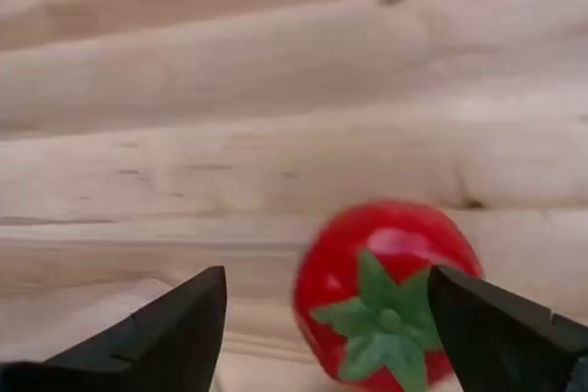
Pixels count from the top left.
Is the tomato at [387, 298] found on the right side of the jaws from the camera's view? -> yes
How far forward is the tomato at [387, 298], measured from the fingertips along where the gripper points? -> 15 millimeters
